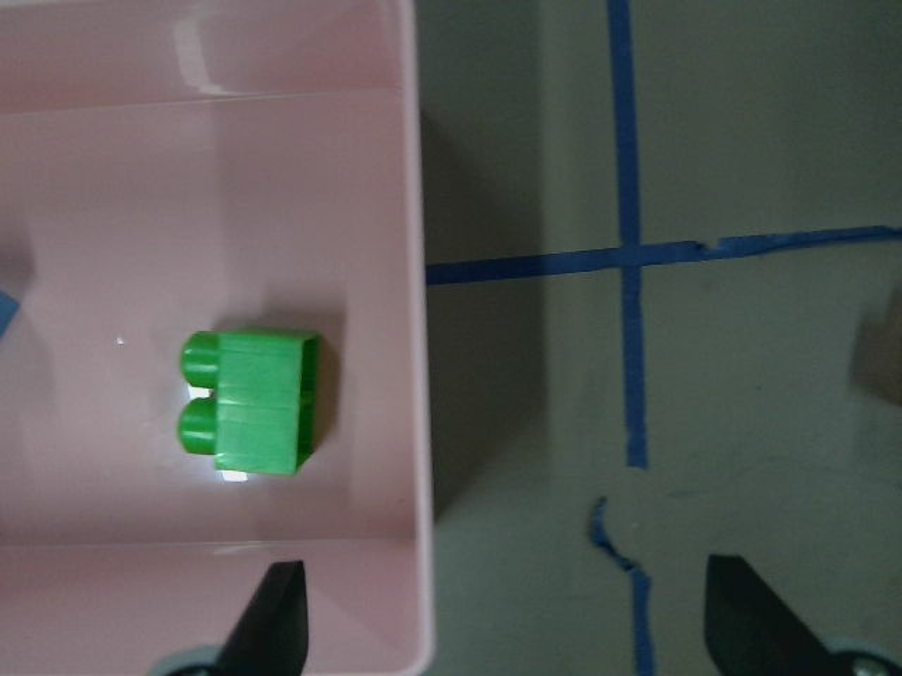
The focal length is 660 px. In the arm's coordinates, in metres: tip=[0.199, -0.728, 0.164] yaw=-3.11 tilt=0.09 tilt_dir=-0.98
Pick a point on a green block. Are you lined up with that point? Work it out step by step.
Green block: pixel (255, 423)
Where the gripper would land: (495, 441)
Gap right in the picture: about -0.108 m
Gap up in the picture: about 0.017 m
Picture right, in the arm's axes = (cos(yaw), sin(yaw)) = (cos(-3.11), sin(-3.11)) = (-1.000, -0.032)
Picture up, in the arm's axes = (-sin(yaw), cos(yaw)) = (0.032, -1.000)
Move = gap right * picture right + gap up * picture up = -0.108 * (-1.000, -0.032) + 0.017 * (0.032, -1.000) = (0.109, -0.014) m
Target = tip + move = (0.199, -0.728) + (0.109, -0.014) = (0.308, -0.742) m
Distance to move = sqrt(0.109^2 + (-0.014)^2) = 0.110 m
Lined up (within 0.02 m)? 0.110 >= 0.02, so no
